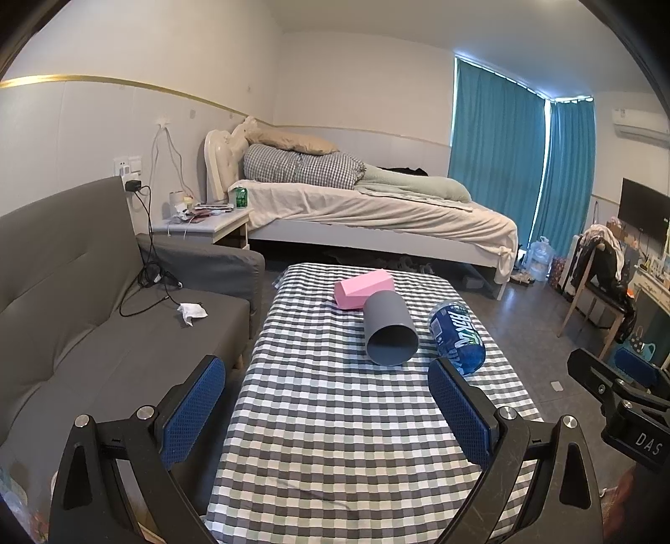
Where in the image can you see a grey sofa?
[84,314]

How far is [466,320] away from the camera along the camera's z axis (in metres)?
0.327

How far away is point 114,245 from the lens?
2.217 ft

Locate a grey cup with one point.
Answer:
(390, 327)

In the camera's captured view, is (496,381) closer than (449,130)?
Yes

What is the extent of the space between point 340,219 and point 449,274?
1034mm

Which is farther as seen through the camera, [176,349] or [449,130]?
[449,130]

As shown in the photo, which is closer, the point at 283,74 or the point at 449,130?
the point at 283,74

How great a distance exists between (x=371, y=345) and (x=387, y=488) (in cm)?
19.7

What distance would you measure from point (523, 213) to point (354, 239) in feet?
9.678

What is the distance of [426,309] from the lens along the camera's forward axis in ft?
1.563

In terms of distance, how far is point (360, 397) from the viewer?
28.2 cm

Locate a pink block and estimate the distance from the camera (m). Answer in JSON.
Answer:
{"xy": [364, 288], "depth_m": 0.434}

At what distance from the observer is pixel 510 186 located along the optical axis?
2591 mm

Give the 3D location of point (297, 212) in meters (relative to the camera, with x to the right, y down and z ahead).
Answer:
(-0.172, -0.450, 1.518)

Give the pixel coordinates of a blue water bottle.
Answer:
(457, 337)

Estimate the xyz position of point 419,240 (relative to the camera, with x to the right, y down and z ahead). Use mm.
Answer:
(580, -283, 1495)

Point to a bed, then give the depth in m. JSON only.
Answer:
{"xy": [377, 209], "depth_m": 1.460}

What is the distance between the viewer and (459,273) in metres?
1.905

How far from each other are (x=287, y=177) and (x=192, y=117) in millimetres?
749

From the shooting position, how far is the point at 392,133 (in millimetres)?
2501

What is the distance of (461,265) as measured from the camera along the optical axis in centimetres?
200.7

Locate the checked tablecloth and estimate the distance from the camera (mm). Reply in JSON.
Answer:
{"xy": [335, 418], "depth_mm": 254}
